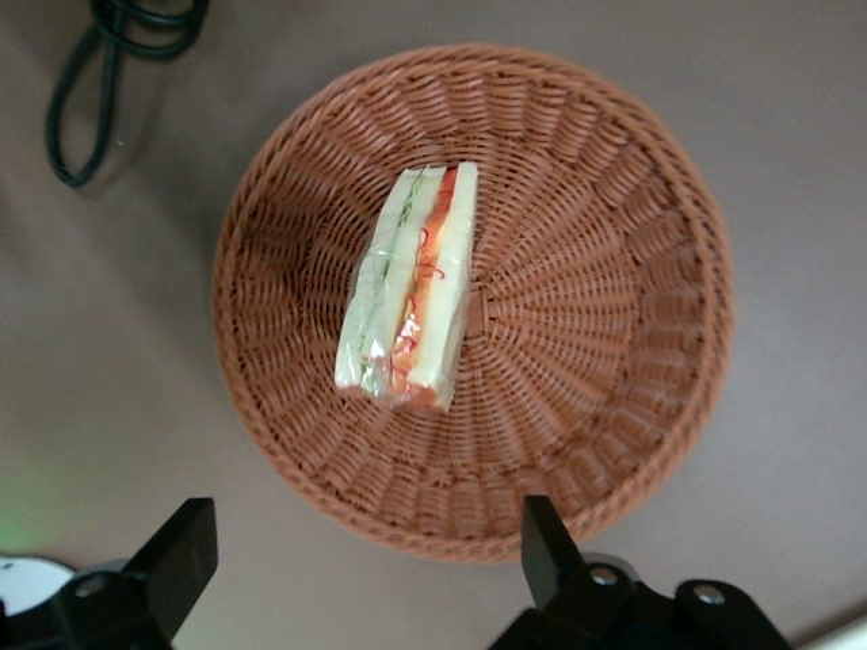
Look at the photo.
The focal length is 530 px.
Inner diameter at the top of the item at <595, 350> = 273 millimeters
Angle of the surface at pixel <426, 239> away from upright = 48°
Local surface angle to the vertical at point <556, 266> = 87°
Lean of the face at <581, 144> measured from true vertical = 27°
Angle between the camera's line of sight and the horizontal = 79°
